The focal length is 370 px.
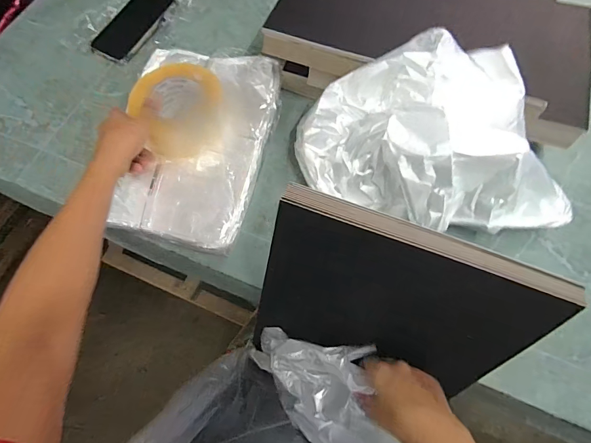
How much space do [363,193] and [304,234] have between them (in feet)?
0.317

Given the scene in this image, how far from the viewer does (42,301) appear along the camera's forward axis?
32.1 cm

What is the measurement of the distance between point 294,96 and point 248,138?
12.7 centimetres

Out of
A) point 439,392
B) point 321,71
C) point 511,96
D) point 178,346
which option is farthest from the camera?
point 178,346

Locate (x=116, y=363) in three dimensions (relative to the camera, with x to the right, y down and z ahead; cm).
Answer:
(-62.6, 49.4, 125.0)

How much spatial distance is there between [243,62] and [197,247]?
0.316 meters

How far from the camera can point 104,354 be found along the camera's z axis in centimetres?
124.9

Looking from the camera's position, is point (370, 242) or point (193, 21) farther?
point (193, 21)

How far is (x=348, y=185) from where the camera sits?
0.511m

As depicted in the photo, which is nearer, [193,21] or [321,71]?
[321,71]

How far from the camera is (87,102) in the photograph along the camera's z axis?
0.603 meters

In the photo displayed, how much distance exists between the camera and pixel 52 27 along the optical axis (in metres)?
0.651

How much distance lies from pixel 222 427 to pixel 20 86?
0.644 metres

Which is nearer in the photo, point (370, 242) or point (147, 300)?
point (370, 242)

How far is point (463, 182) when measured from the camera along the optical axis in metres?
0.471

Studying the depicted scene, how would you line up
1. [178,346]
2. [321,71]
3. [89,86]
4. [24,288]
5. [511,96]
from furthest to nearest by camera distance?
[178,346]
[89,86]
[321,71]
[511,96]
[24,288]

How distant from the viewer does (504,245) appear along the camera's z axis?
0.515 meters

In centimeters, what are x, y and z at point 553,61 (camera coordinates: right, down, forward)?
(39.7, -24.7, 60.8)

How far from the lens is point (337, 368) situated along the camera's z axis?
391mm

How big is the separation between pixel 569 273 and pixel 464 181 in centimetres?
18.7

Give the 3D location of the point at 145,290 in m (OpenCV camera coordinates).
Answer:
(-0.556, 0.255, 1.332)

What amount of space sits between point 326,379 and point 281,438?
99 mm

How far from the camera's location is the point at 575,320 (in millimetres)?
472
